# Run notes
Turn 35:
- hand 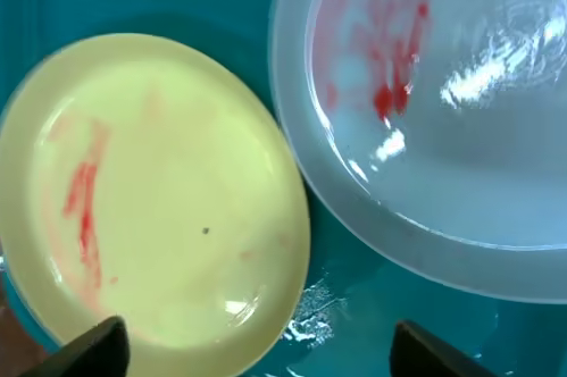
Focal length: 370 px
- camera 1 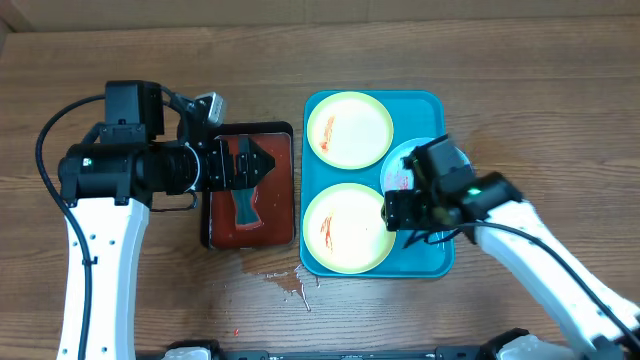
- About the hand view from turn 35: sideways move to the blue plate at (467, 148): 3.5 inches right.
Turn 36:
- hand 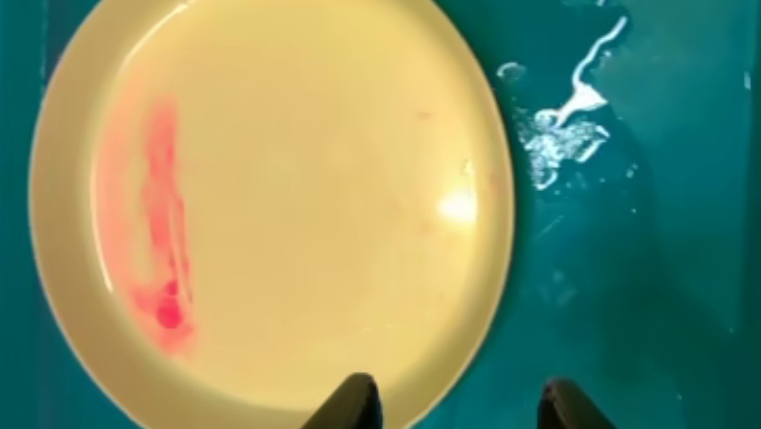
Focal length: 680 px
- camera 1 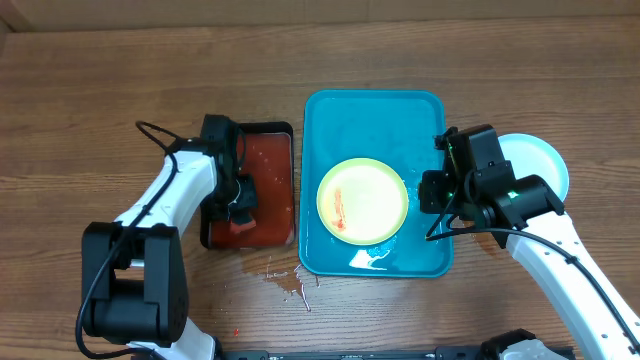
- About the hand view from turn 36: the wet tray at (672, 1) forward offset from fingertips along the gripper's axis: 5.7 inches.
